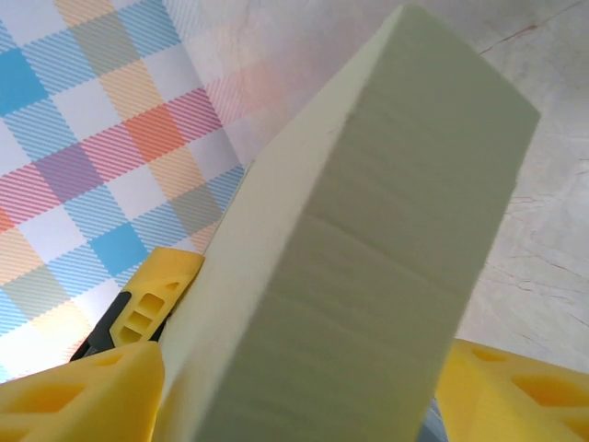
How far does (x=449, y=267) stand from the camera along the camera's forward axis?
68mm

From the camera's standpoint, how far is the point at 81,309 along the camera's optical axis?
28.62 inches

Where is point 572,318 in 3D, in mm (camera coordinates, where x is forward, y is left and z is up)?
(151, -119, -40)

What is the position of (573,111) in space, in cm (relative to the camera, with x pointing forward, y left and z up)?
(11.0, -8.7, 3.4)

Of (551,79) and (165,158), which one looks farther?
(165,158)

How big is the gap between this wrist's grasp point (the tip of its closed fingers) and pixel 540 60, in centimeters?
11.6

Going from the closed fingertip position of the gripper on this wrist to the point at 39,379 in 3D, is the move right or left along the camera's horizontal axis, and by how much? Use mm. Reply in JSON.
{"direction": "left", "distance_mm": 51}

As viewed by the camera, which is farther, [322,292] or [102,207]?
[102,207]

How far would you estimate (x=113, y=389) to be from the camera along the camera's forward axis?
0.070 metres

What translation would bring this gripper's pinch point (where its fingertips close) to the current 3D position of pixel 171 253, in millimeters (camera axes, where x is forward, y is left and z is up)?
(96, 63, 19)

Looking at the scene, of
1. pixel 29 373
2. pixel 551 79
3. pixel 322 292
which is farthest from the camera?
pixel 29 373

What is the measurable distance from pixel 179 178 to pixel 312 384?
0.730m

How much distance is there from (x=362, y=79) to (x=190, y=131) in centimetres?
72.0

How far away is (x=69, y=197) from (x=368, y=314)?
75.7 centimetres

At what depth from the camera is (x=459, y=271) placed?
68 millimetres

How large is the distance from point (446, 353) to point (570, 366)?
0.149 meters

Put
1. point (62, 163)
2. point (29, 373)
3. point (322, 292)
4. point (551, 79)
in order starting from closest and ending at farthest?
point (322, 292), point (551, 79), point (62, 163), point (29, 373)

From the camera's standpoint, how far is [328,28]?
0.678 feet

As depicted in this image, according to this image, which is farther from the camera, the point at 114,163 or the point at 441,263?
the point at 114,163

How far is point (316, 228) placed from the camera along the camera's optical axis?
0.061 m

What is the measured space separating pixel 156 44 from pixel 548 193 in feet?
2.386

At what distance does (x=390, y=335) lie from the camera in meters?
0.065

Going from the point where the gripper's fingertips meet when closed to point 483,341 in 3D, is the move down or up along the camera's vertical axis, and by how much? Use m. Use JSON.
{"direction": "down", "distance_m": 0.040}

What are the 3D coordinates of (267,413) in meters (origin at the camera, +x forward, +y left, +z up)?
(0.059, 0.004, -0.031)

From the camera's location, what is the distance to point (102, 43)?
65.1 centimetres

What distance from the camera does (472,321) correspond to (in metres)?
0.226

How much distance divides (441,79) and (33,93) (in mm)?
769
